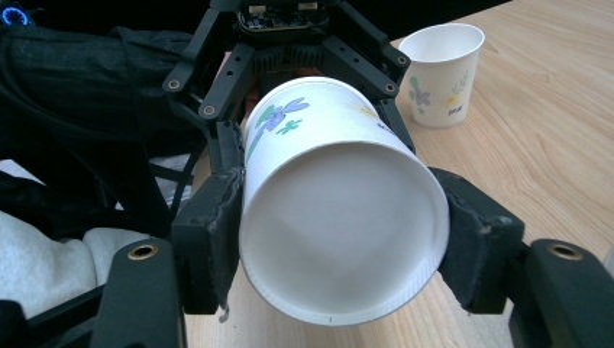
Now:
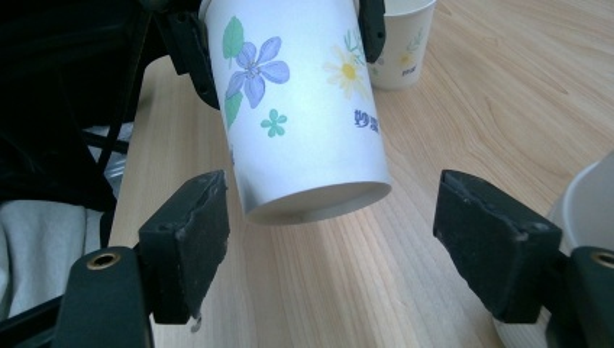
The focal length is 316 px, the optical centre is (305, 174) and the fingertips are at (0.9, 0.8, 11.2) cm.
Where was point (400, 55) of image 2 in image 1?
[446, 96]
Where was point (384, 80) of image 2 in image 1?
[431, 119]
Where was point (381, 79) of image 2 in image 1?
[428, 118]
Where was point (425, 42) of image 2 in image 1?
[471, 83]
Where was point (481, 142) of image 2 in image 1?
[534, 181]
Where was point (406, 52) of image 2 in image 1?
[452, 93]
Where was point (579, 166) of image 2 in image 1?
out of view
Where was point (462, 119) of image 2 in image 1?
[513, 157]
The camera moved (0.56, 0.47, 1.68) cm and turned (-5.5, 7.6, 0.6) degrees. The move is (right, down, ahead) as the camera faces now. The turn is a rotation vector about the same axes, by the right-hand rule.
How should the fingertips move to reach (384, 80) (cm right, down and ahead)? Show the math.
Same point in image 1: (431, 119)
Lens distortion: small
With the camera's turn undone = (431, 119) rotated by (5.5, -7.6, -0.6) degrees = (386, 89)
Disparity in y = 89 - 80 = 9 px, too small to triangulate
Estimated depth ~ 30.6 cm
Right of the camera = (x - centre x) * depth / focal length = (384 - 305) * 30.6 / 316 = 7.7 cm
Down from the camera = (y - centre y) * depth / focal length = (80 - 174) * 30.6 / 316 = -9.1 cm
From the fingertips = (right, down, depth) - fingertips = (7.7, -9.1, 30.6) - (0.9, 0.8, 11.2) = (6.8, -9.9, 19.4) cm
Between the fingers? no
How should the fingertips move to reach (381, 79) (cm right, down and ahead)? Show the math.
Same point in image 1: (428, 118)
Lens distortion: small
With the camera's turn undone = (428, 118) rotated by (5.5, -7.6, -0.6) degrees = (383, 88)
Disparity in y = 88 - 79 = 9 px, too small to triangulate
Estimated depth ~ 30.7 cm
Right of the camera ~ 7.4 cm
Down from the camera ~ -9.4 cm
From the fingertips = (right, down, depth) - fingertips = (7.4, -9.4, 30.7) - (0.9, 0.8, 11.2) = (6.5, -10.2, 19.5) cm
Between the fingers? no
